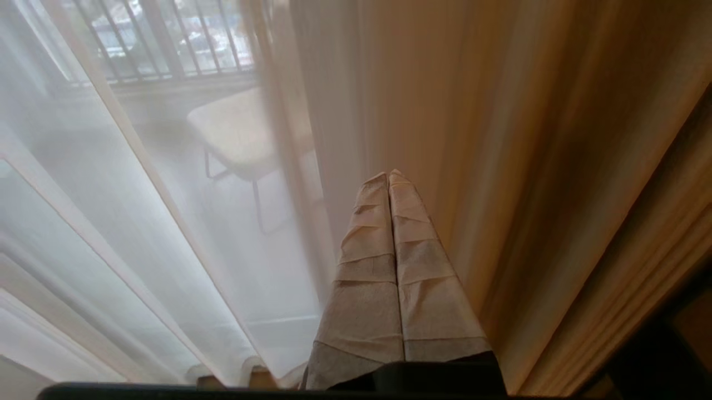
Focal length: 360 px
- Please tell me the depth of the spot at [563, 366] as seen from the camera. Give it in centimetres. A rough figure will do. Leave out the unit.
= 68
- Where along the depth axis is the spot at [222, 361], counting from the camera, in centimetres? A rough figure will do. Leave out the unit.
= 101
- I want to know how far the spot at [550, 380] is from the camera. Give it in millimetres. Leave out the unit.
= 727
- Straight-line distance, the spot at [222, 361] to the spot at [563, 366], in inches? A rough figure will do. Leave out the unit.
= 33
